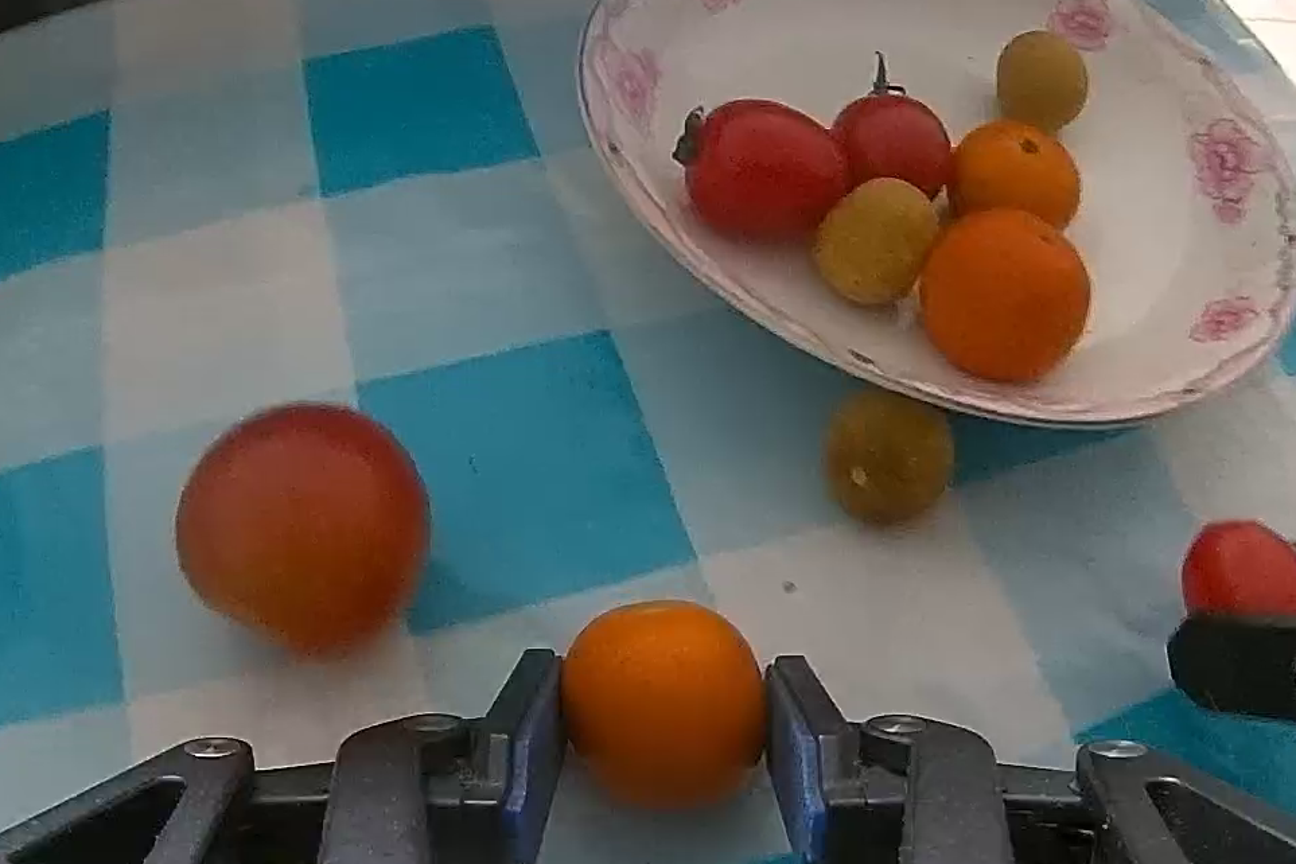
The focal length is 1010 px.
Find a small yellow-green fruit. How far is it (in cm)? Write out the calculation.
Pixel: (887, 455)
Edges: (826, 442), (950, 482)
Apparent size = √((950 − 826)² + (482 − 442)²) = 130 px
True size ≈ 2.6 cm
Distance from the camera = focal length × true size / apparent size = 1010 × 2.6 / 130 = 20.2 cm
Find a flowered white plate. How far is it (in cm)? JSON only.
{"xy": [1174, 78], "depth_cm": 25.1}
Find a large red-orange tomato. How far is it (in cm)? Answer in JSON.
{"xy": [302, 525], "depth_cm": 15.0}
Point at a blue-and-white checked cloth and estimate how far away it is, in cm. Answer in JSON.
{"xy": [43, 374], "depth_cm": 19.6}
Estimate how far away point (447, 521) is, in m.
0.19
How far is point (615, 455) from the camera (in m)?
0.20
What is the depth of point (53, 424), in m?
0.19
